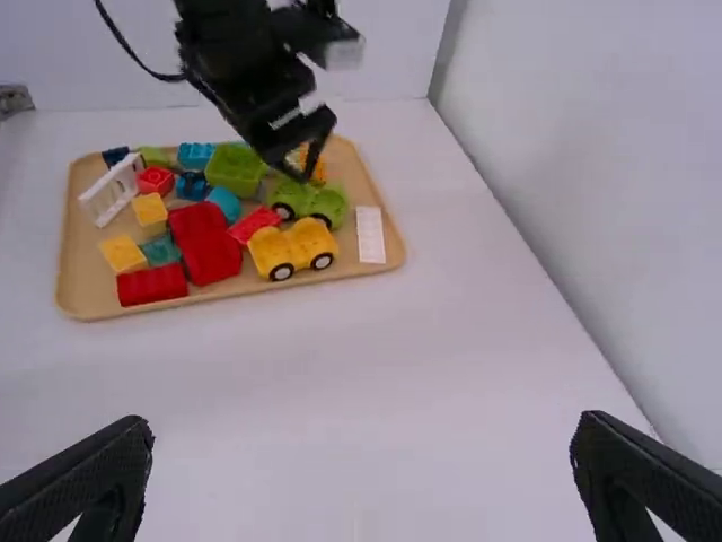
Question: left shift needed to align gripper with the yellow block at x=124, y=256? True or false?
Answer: true

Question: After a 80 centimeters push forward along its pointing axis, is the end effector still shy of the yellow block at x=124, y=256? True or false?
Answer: false

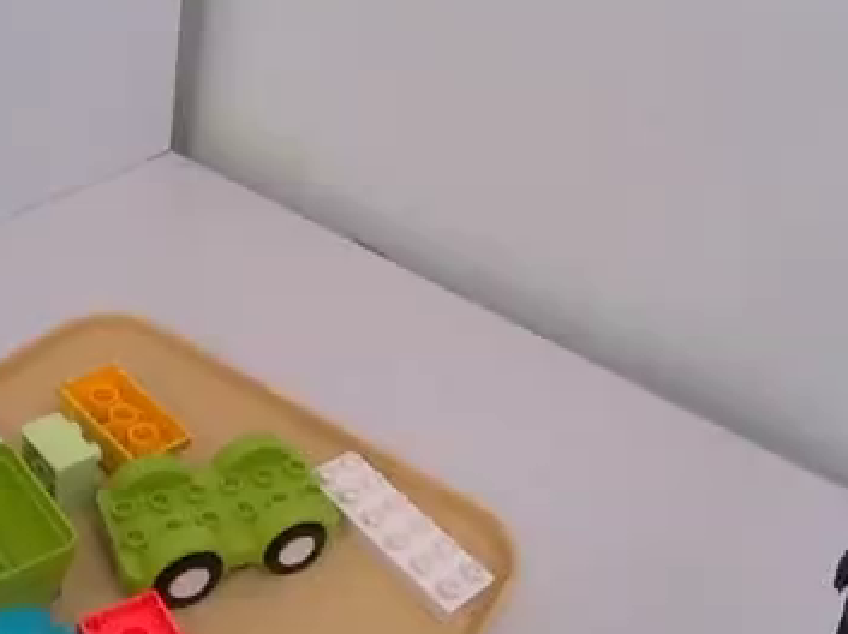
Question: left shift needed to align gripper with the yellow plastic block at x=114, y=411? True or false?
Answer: true

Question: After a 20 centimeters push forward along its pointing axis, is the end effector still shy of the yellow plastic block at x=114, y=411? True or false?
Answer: true

